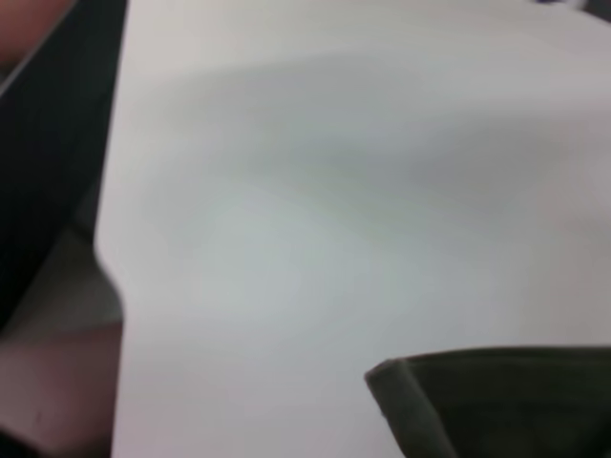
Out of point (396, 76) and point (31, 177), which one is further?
point (31, 177)

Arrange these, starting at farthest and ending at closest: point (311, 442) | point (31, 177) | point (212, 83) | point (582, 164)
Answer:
point (31, 177) > point (212, 83) > point (582, 164) > point (311, 442)

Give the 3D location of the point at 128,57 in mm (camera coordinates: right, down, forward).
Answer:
(-140, -134, 449)

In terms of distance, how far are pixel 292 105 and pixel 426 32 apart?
0.121 metres

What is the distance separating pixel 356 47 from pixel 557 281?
0.226 metres

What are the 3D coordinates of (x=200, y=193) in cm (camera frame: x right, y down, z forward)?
(-7.2, -2.5, 37.4)

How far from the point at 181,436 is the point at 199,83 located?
253 mm

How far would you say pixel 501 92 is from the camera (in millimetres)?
402

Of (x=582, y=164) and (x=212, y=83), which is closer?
(x=582, y=164)

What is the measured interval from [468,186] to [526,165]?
4.0 centimetres

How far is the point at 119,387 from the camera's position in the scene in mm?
310

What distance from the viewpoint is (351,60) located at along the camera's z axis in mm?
429

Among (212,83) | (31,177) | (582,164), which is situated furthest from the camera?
(31,177)

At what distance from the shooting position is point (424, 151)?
0.379 metres

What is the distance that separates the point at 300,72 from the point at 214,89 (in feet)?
0.211

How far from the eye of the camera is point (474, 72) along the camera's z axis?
41.4cm

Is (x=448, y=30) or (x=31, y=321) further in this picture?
(x=31, y=321)

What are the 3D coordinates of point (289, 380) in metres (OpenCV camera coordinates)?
(-0.011, 0.078, 0.304)

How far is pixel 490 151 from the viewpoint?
0.375 metres

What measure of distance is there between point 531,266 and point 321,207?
0.127 m

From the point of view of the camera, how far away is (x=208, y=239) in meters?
0.355

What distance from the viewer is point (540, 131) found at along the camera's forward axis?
14.99 inches

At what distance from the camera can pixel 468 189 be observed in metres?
0.360
